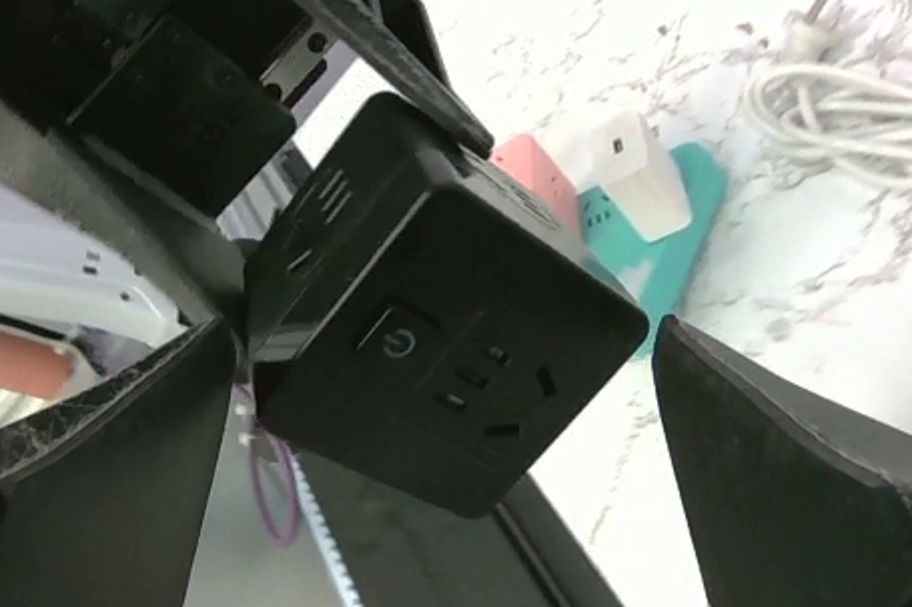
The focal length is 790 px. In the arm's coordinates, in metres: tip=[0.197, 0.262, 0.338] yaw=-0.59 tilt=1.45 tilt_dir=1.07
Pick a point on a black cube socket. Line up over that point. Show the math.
Black cube socket: at (435, 325)
Spot straight below the gripper: (441, 341)
Error right in the picture ≈ 0.004 m
Error up in the picture ≈ 0.000 m
Picture right, in the arm's axes = (cos(yaw), sin(yaw)) = (cos(-0.59), sin(-0.59)) = (0.831, -0.556)
Picture up, in the arm's axes = (-sin(yaw), cos(yaw)) = (0.556, 0.831)
Move = error right · picture right + error up · picture up = 0.004 · (0.831, -0.556) + 0.000 · (0.556, 0.831) = (0.003, -0.002) m
New position = tip + move = (0.197, 0.262) + (0.003, -0.002) = (0.200, 0.260) m
Length of the move = √(0.003² + (-0.002)²) = 0.004 m
Lined up to begin with (within 0.02 m)? 0.004 < 0.02, so yes
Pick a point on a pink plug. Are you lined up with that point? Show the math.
Pink plug: at (520, 155)
Spot straight below the gripper: (441, 341)
Error right in the picture ≈ -0.106 m (as if seen from straight overhead; perspective puts the point's pixel right of the landing spot)
Error up in the picture ≈ 0.234 m
Picture right, in the arm's axes = (cos(yaw), sin(yaw)) = (cos(-0.59), sin(-0.59)) = (0.831, -0.556)
Picture up, in the arm's axes = (-sin(yaw), cos(yaw)) = (0.556, 0.831)
Move = error right · picture right + error up · picture up = -0.106 · (0.831, -0.556) + 0.234 · (0.556, 0.831) = (0.042, 0.253) m
New position = tip + move = (0.197, 0.262) + (0.042, 0.253) = (0.239, 0.515) m
Length of the move = √(0.042² + 0.253²) = 0.256 m
Lined up (within 0.02 m)? 0.256 ≥ 0.02, so no
